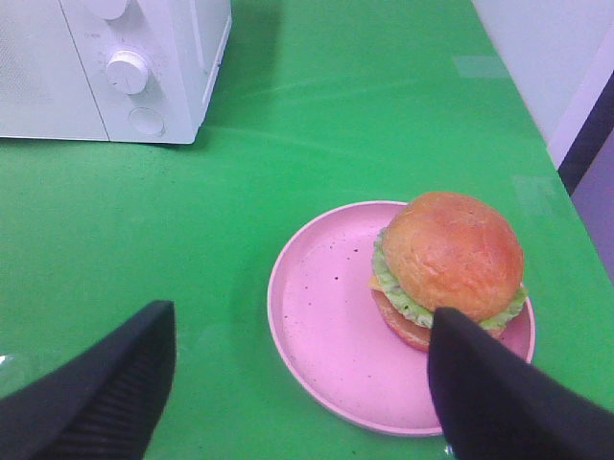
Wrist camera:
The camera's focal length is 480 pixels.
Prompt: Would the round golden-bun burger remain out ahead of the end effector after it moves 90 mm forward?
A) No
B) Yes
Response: B) Yes

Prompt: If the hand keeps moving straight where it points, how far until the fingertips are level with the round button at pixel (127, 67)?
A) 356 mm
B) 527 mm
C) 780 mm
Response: A) 356 mm

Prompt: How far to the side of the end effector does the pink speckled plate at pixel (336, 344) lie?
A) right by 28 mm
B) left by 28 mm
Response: A) right by 28 mm

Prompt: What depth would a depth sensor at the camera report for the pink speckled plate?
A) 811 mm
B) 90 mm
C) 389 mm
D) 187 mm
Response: C) 389 mm

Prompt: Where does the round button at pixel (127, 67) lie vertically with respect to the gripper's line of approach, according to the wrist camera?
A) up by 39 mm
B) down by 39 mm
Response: A) up by 39 mm

